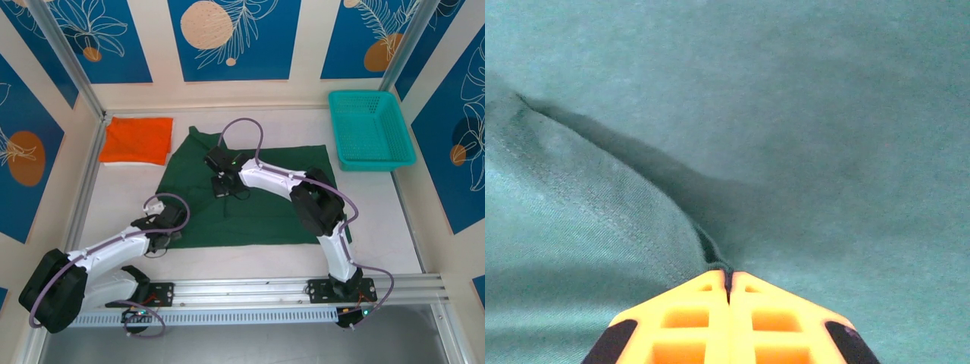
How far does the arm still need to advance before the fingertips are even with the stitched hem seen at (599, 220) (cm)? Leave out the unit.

2.6

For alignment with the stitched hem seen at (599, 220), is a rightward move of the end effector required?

No

